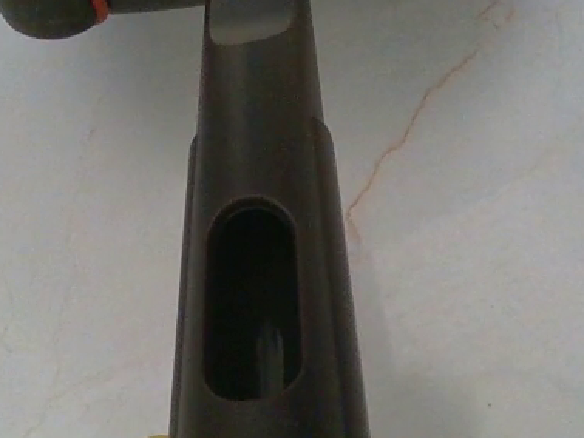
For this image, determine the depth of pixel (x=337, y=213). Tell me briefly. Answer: That's 0.084 m.
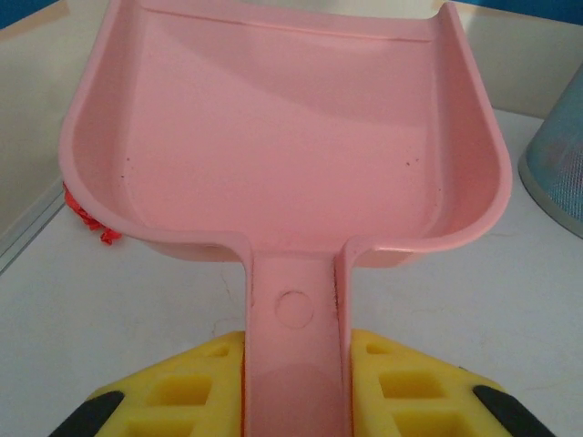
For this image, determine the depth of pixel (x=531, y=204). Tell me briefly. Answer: That's 0.437 m.
